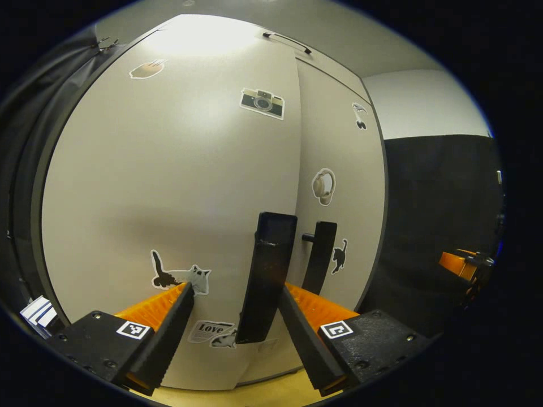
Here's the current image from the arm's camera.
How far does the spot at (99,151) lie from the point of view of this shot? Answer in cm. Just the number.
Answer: 8.6
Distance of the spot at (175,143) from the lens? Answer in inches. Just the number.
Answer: 4.6
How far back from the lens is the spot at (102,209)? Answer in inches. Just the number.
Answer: 3.5
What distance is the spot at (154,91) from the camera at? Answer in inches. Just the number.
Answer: 4.2
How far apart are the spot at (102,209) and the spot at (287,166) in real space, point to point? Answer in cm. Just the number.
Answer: 16.0
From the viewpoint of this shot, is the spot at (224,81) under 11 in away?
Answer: yes
